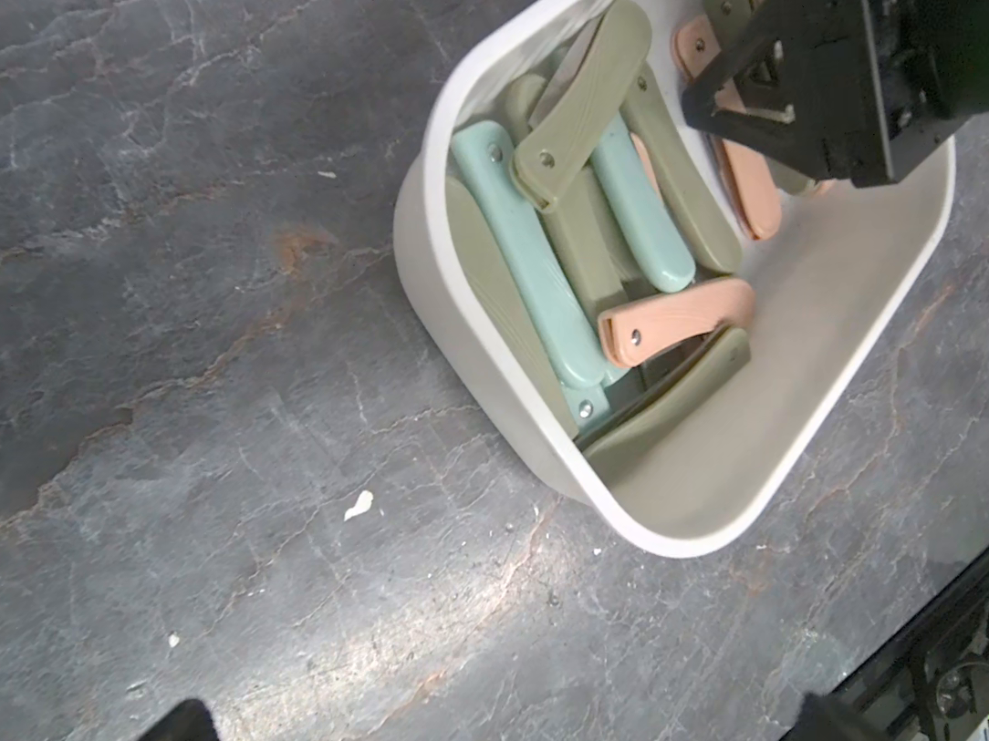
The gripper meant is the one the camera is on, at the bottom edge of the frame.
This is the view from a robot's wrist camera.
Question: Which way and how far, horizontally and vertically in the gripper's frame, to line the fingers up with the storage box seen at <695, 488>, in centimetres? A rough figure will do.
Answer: right 7 centimeters, then down 5 centimeters

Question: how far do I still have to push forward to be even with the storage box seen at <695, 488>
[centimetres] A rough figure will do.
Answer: 12 centimeters

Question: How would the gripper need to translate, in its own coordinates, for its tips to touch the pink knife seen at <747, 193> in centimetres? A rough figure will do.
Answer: right 12 centimeters, then up 3 centimeters, then forward 24 centimeters

